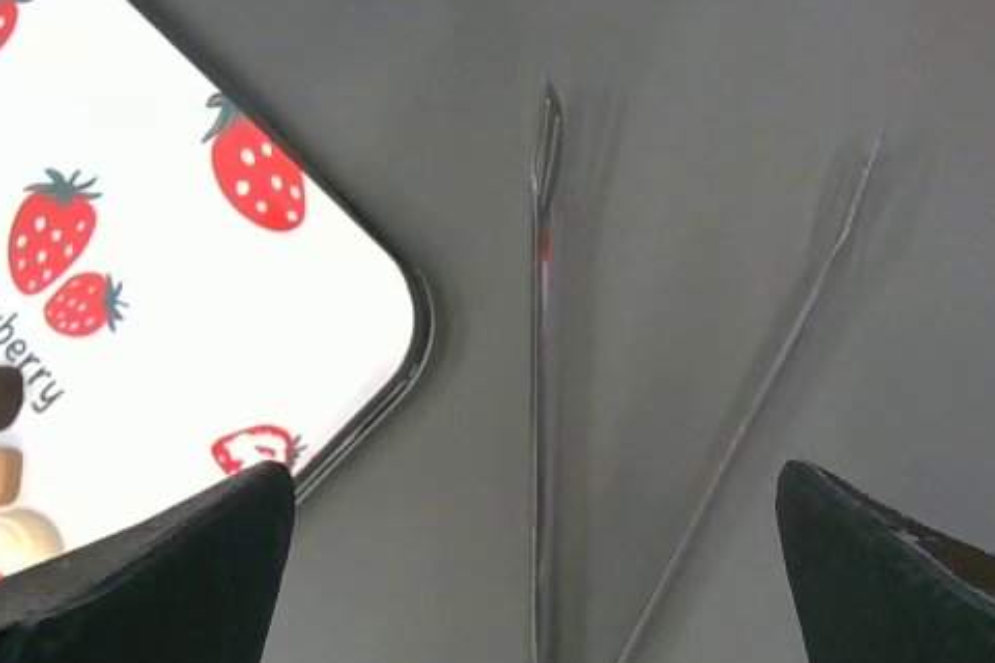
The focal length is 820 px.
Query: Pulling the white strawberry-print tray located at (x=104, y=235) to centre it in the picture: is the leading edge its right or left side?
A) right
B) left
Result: A) right
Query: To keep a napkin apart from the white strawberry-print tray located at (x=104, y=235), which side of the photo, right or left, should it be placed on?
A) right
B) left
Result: A) right
